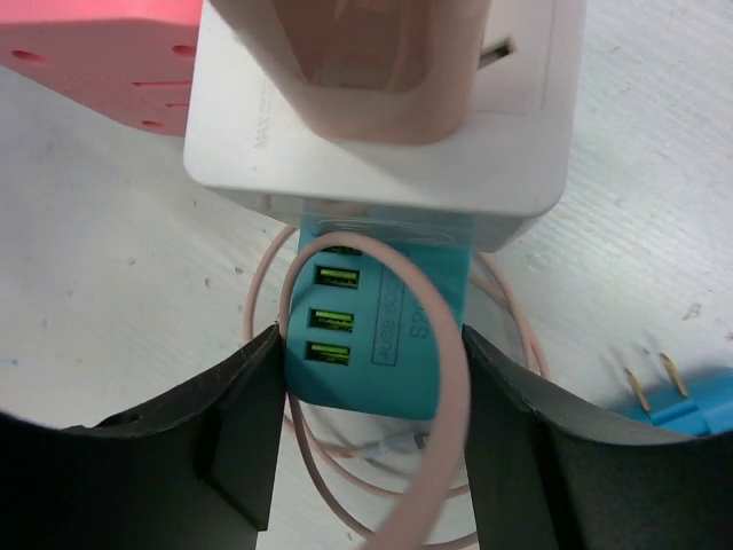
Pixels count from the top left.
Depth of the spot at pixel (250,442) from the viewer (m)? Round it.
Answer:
0.10 meters
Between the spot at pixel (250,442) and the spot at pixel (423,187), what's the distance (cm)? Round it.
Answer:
7 centimeters
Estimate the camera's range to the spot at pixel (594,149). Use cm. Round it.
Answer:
16 centimeters
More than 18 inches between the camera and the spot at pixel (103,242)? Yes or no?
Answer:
no
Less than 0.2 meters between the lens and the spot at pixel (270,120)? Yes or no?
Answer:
yes
